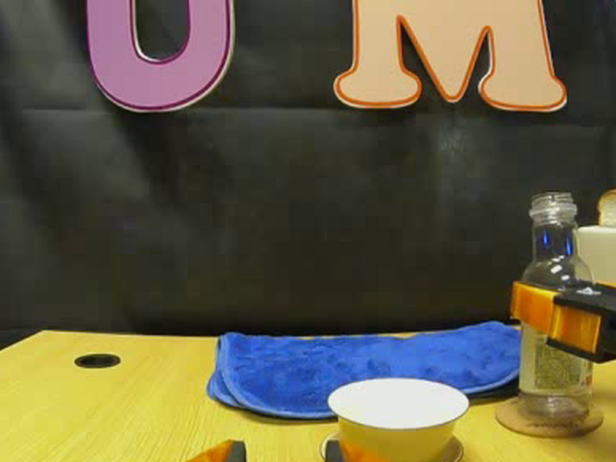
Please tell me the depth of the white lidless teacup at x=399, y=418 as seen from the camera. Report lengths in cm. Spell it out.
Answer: twenty-eight centimetres
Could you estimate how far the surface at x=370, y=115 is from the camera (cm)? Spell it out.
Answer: sixty-six centimetres
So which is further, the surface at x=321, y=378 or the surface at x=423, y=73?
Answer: the surface at x=423, y=73
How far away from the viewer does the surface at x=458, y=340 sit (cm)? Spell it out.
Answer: fifty-three centimetres
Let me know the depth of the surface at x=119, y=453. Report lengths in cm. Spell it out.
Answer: thirty-two centimetres
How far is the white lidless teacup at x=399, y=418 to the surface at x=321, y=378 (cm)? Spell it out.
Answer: sixteen centimetres
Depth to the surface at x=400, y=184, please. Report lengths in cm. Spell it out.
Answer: sixty-eight centimetres
